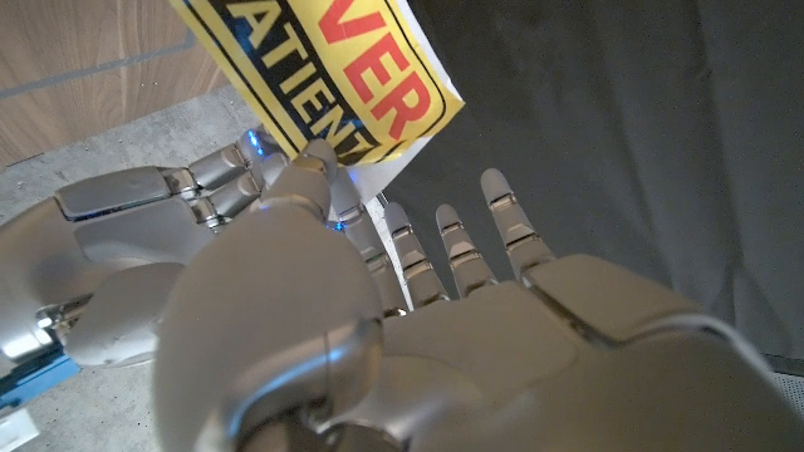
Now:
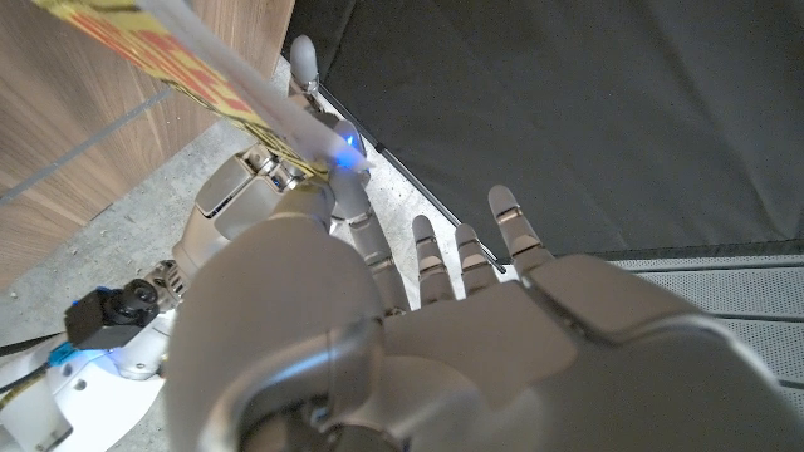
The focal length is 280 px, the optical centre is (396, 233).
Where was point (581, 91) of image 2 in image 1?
[557, 173]
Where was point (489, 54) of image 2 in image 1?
[486, 118]
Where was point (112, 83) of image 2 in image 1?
[92, 31]
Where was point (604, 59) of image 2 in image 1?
[581, 154]
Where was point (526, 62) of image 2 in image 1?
[517, 135]
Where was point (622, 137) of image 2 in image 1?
[583, 222]
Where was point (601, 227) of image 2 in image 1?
hidden
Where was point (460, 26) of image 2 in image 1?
[465, 86]
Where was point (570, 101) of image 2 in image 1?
[547, 179]
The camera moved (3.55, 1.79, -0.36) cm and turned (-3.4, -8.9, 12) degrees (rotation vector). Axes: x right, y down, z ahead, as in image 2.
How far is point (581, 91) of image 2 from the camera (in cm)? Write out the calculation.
Same point in image 1: (557, 173)
Lens distortion: small, but non-square pixels can throw off triangulation
Depth ≈ 44.2 cm
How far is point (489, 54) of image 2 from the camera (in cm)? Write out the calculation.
Same point in image 1: (486, 118)
Lens distortion: small, but non-square pixels can throw off triangulation
Depth ≈ 47.6 cm
